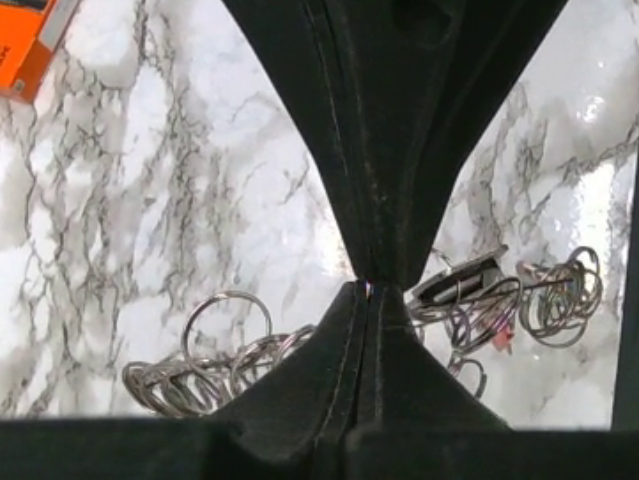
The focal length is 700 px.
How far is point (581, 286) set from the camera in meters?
0.371

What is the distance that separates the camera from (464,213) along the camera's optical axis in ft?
1.275

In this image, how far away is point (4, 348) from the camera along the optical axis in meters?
0.406

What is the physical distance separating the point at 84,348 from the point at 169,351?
47 mm

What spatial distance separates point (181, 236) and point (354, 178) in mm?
295

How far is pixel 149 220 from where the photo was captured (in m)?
0.411

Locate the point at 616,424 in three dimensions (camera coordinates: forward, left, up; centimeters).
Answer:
(35.6, -15.8, -9.8)

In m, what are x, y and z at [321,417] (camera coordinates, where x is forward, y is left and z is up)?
(0.080, 0.000, -0.020)

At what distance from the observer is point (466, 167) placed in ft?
1.293

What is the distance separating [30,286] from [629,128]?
355 millimetres

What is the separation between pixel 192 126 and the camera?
1.378ft

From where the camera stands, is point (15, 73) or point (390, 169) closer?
point (390, 169)

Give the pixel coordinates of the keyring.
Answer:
[211,351]

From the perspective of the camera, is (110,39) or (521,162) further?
(110,39)

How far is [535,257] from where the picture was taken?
0.378 meters

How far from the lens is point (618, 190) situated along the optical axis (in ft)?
1.246

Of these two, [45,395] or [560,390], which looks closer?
[560,390]

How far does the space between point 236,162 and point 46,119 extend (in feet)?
0.391
